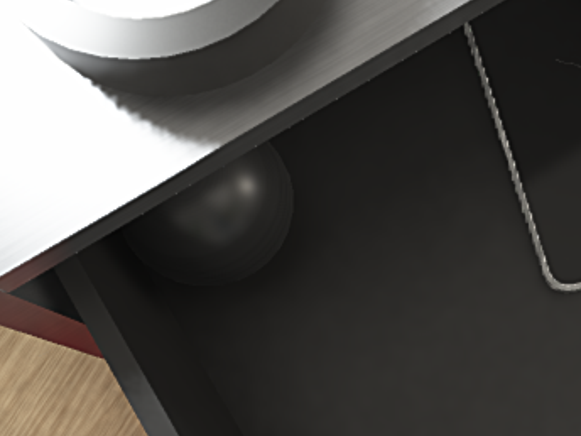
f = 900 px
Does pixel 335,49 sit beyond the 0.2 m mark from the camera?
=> yes
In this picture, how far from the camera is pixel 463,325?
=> 0.367 m
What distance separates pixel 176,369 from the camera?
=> 0.338 m
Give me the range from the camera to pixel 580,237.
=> 0.359 m
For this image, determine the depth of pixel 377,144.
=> 0.396 m
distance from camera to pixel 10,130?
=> 0.285 m
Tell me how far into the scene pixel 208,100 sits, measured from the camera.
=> 0.276 m
